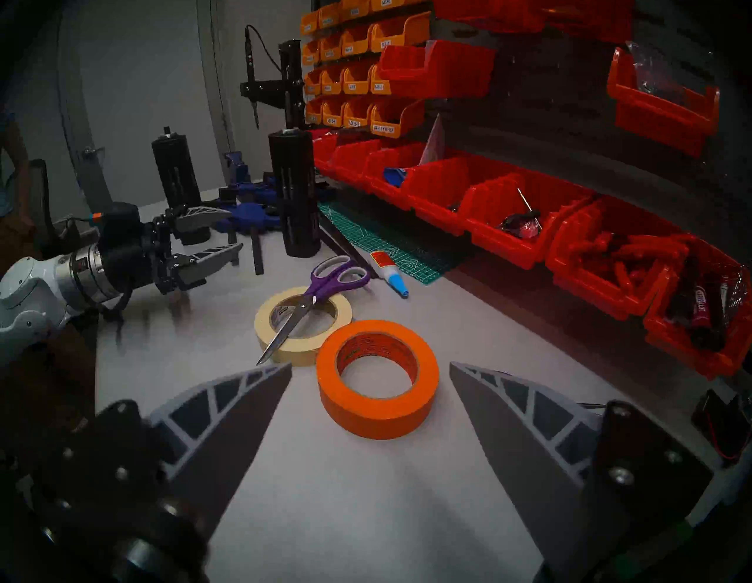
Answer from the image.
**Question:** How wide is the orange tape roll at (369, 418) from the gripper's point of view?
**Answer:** My estimate is 10.7 centimetres.

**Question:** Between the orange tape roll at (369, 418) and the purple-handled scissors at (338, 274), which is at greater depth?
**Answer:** The purple-handled scissors is the farther one.

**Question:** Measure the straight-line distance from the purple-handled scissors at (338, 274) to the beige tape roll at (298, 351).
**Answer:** Somewhere around 13.0 centimetres.

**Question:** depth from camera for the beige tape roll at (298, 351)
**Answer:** Its depth is about 29.3 centimetres.

